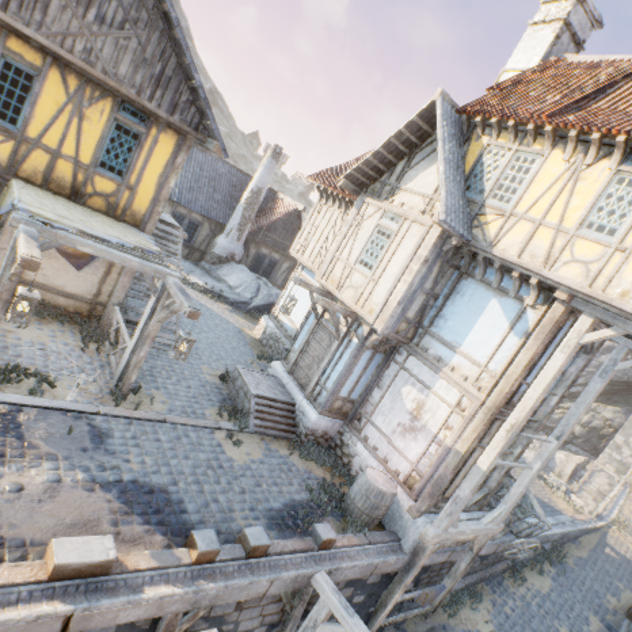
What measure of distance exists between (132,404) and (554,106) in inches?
460

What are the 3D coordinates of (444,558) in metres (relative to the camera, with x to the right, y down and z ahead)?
(3.36, 6.35, 10.92)

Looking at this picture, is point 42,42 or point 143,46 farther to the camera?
point 143,46

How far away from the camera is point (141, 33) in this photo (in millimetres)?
10144

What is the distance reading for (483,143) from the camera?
11210mm

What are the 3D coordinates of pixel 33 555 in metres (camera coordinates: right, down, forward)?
(-3.73, 3.18, 5.70)

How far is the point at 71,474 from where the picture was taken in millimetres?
7266

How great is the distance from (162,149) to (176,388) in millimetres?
6223

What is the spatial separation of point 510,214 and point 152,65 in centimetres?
895

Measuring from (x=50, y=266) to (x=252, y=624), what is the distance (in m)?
9.70

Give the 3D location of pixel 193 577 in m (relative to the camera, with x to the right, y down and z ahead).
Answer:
(-1.88, 4.02, 6.53)

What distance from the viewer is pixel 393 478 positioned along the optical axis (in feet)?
35.7

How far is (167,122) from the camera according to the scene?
37.2 ft

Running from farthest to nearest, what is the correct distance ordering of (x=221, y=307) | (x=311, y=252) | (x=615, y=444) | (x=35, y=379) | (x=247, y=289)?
(x=615, y=444) > (x=247, y=289) > (x=221, y=307) > (x=311, y=252) > (x=35, y=379)

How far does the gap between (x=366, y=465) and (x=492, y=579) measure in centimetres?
739

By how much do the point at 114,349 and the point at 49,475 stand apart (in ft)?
17.4

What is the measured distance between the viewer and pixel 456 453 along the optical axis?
9.70 m

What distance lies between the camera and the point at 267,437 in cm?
1168

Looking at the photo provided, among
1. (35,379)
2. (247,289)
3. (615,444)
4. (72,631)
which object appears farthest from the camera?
(615,444)

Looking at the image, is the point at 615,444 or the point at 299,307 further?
the point at 615,444

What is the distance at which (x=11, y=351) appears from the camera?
955 centimetres

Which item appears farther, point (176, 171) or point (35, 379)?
point (176, 171)

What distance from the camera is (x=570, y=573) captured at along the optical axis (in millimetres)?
16007
